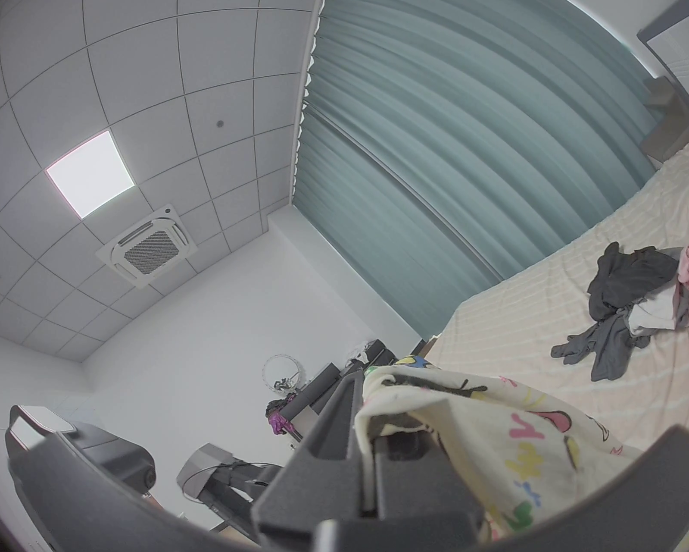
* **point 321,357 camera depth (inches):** 117.1
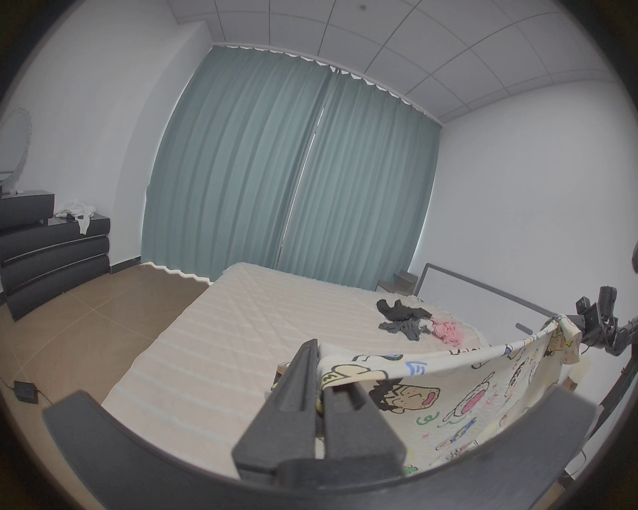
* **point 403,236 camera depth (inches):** 81.2
